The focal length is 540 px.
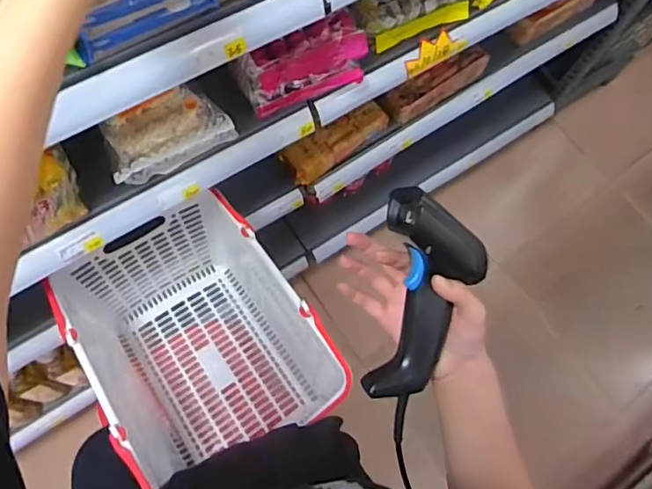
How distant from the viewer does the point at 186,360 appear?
0.985 metres

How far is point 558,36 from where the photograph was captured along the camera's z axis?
3.964 ft

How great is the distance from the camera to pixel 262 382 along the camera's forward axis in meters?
0.965

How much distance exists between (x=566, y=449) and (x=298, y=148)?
1.288m

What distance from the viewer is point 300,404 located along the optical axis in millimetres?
955

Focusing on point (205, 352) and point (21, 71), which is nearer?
point (21, 71)

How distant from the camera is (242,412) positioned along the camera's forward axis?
950 mm

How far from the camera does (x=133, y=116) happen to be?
2.298ft

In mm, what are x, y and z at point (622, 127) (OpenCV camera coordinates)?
(967, -384, 1767)

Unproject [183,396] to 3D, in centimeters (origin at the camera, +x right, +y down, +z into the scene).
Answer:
(-25.2, 26.7, 95.5)

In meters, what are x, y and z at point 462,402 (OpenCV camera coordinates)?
(0.118, 0.137, 0.477)

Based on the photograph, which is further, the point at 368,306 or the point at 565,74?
the point at 565,74

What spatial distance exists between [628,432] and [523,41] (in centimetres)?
116.5

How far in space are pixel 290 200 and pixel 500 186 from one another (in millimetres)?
929

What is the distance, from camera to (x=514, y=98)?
1582 mm

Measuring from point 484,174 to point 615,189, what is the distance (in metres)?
0.429

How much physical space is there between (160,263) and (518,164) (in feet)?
4.079

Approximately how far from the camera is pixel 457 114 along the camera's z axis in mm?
1173

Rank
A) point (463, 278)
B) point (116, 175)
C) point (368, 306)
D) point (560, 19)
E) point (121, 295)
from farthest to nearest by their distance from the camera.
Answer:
1. point (560, 19)
2. point (121, 295)
3. point (116, 175)
4. point (368, 306)
5. point (463, 278)

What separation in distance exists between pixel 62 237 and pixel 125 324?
317 millimetres

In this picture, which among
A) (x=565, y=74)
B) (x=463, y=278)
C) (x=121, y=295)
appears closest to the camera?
(x=463, y=278)

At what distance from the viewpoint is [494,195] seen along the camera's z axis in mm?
1750

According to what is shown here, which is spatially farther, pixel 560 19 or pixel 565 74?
pixel 565 74
